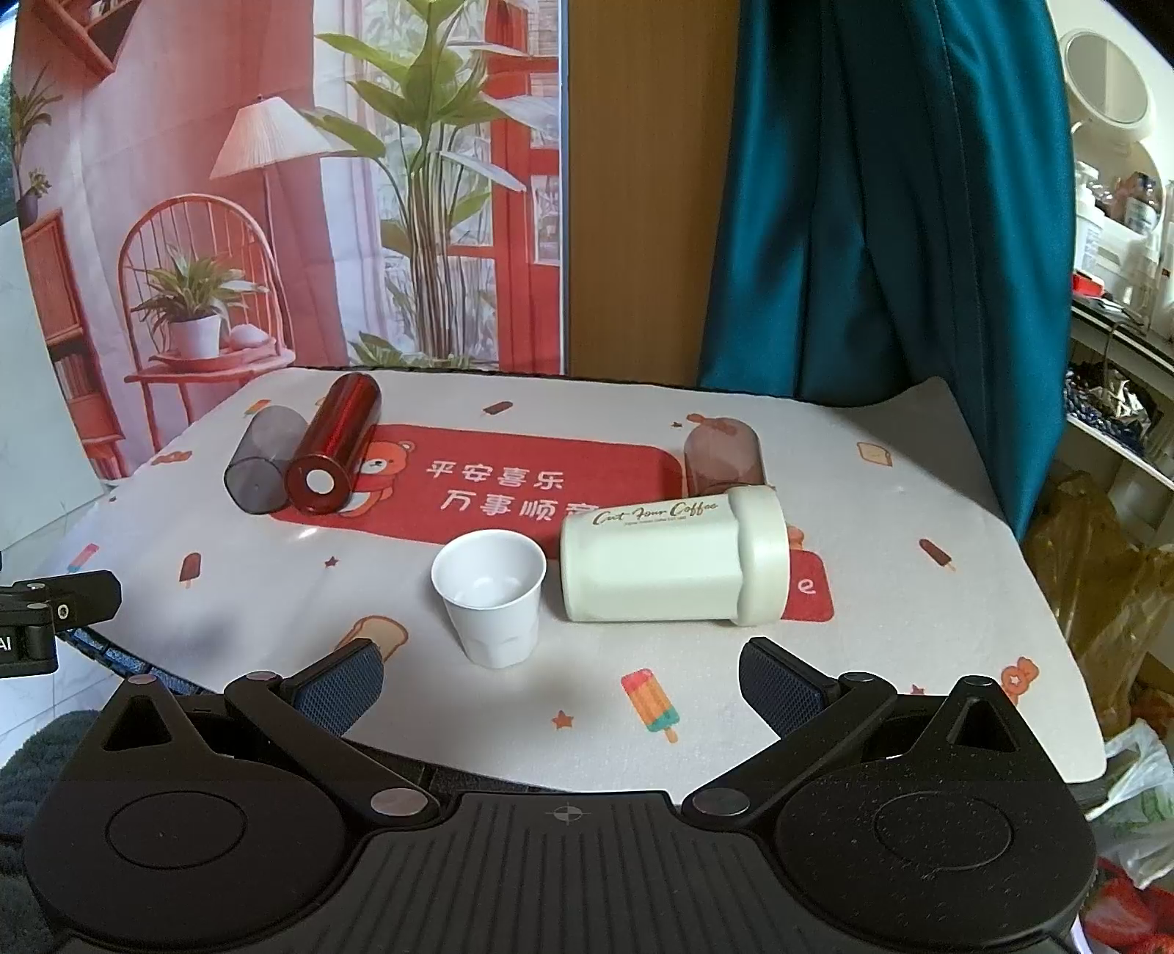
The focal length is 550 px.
- farther from camera (the cream coffee tumbler located at x=672, y=558 vs the teal curtain located at x=866, y=199): the teal curtain
- the cream coffee tumbler located at x=672, y=558_width: 74 millimeters
- camera depth of the brown translucent cup located at x=723, y=456: 430 millimeters
- the cream coffee tumbler located at x=672, y=558 real-world length: 134 millimeters
